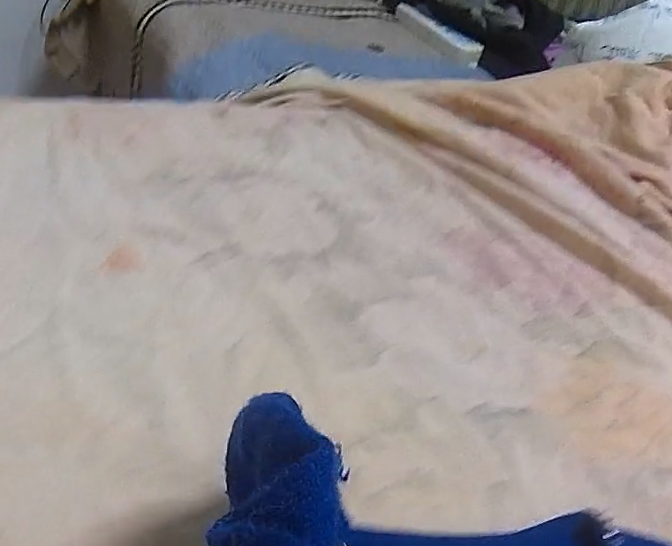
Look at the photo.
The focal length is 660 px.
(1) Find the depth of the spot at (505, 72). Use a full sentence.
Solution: The estimated depth of the spot at (505, 72) from the camera is 1006 mm.
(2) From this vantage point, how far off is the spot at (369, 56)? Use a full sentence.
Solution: From the look of it, the spot at (369, 56) is 895 mm from the camera.
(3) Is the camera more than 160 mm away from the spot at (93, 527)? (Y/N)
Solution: Y
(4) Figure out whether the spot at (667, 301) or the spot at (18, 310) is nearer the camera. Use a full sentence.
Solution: Between the spot at (18, 310) and the spot at (667, 301), the one more in the foreground is the spot at (18, 310).
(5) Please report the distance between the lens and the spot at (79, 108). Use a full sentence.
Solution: In this image, the depth of the spot at (79, 108) is roughly 491 mm.
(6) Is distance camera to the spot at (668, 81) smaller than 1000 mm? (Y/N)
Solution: Y
